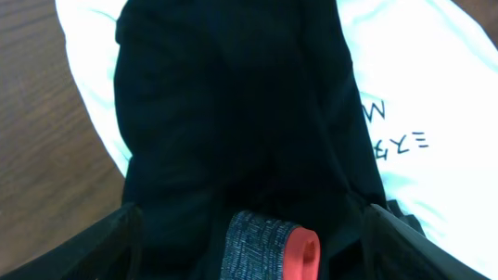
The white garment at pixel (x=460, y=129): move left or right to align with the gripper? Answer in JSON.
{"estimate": "left"}
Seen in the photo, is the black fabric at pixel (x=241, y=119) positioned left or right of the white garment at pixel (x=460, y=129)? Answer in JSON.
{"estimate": "left"}
